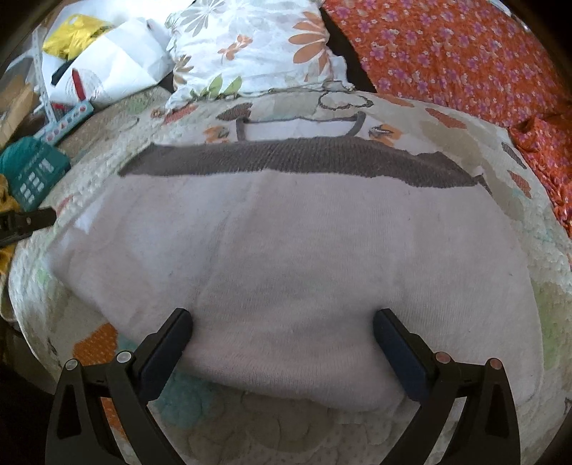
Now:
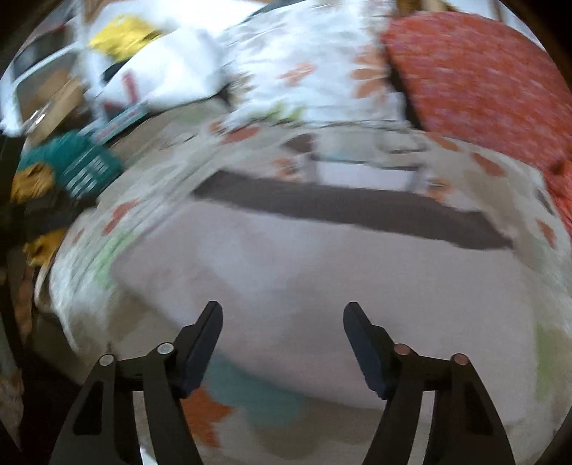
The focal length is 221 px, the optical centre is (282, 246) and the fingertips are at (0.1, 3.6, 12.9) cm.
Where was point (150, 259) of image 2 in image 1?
[77, 244]
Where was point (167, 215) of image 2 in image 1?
[98, 198]
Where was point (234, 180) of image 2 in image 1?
[161, 152]
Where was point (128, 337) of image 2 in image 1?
[59, 325]
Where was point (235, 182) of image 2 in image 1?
[162, 155]
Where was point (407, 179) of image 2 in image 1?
[348, 128]
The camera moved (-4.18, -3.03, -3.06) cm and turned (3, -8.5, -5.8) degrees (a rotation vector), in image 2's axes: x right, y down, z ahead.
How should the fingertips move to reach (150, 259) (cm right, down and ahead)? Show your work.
Same point in image 1: (77, 244)
Lens distortion: too large to triangulate
Depth ~ 23.3 cm
Right of the camera ~ -16.0 cm
Down from the camera ~ 1.6 cm
Offset = (right, down, depth) - fingertips = (-16.0, 1.6, 23.3) - (0.1, 3.6, 12.9) = (-16.1, -2.0, 10.4) cm
Between the fingers? no
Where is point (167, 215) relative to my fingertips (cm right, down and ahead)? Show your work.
Same point in image 1: (98, 198)
Lens distortion: too large to triangulate
Depth ~ 28.8 cm
Right of the camera ~ -16.7 cm
Down from the camera ~ -4.5 cm
Offset = (right, down, depth) - fingertips = (-16.7, -4.5, 28.8) - (0.1, 3.6, 12.9) = (-16.8, -8.1, 15.9) cm
Between the fingers? no
